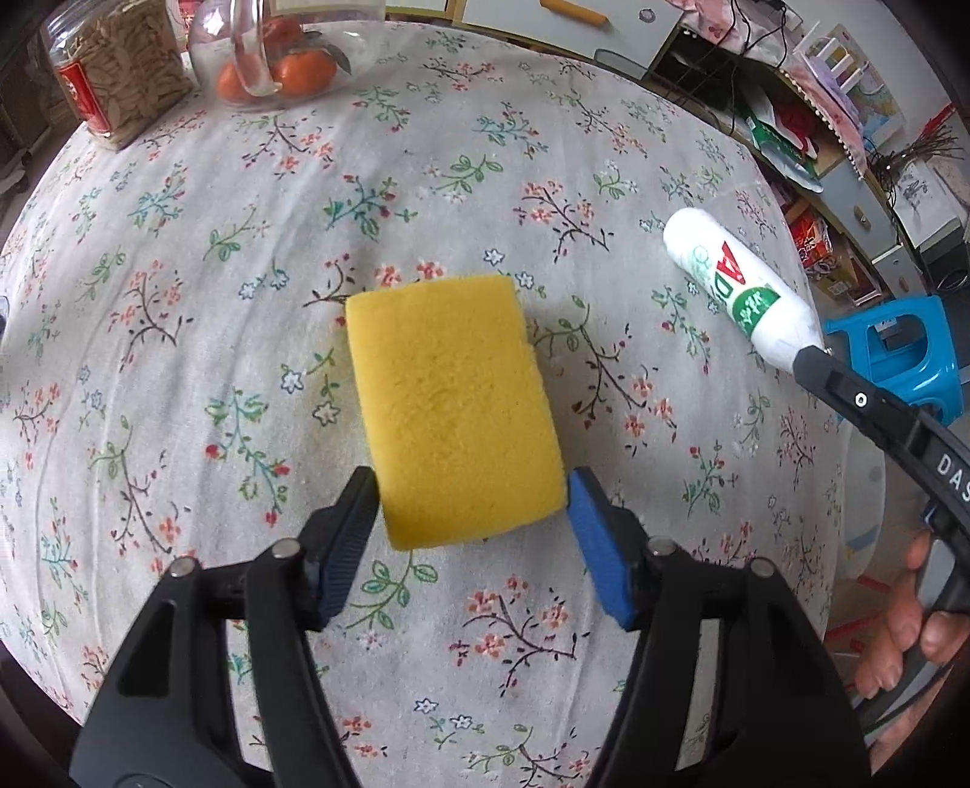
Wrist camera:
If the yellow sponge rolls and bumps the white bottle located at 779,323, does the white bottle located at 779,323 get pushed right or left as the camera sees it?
right
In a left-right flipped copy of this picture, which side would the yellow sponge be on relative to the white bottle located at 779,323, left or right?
right
